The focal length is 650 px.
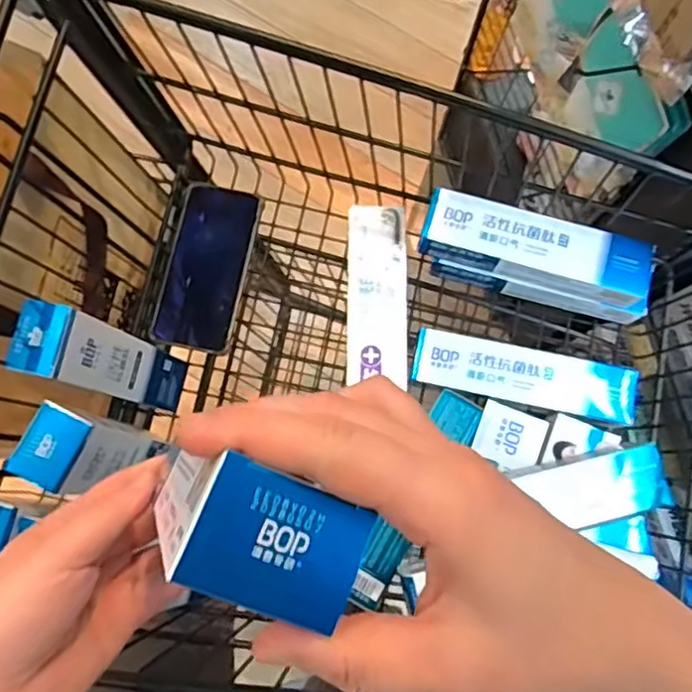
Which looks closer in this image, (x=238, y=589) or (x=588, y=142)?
(x=238, y=589)

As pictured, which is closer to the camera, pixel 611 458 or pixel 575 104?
pixel 611 458

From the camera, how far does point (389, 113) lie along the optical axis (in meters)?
0.95

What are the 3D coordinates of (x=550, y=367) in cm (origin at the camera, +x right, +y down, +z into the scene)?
(18.1, 1.9, 58.1)

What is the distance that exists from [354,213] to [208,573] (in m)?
0.48

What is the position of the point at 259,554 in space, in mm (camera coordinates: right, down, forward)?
(-23, 56, 175)

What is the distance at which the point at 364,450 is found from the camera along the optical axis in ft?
0.58

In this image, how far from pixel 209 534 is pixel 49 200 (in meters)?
0.41

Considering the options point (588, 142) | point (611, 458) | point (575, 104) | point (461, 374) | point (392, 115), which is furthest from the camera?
point (392, 115)

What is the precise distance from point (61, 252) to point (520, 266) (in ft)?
1.26

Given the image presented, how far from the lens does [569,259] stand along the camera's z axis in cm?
55.5

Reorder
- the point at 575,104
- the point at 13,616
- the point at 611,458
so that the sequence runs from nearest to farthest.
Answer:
the point at 13,616, the point at 611,458, the point at 575,104

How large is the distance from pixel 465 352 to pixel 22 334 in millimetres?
356

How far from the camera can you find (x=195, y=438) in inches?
7.11

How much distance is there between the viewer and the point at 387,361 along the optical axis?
58.7 cm

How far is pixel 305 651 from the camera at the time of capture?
18.3 centimetres

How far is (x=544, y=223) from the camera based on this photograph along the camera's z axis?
0.57m

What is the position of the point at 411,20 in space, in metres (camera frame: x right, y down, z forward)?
(0.160, -0.795, 1.582)

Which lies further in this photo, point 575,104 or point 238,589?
point 575,104

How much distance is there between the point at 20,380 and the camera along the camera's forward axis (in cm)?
49.8

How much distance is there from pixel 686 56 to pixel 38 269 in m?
0.51

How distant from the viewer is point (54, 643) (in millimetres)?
283

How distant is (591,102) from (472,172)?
14.36 inches
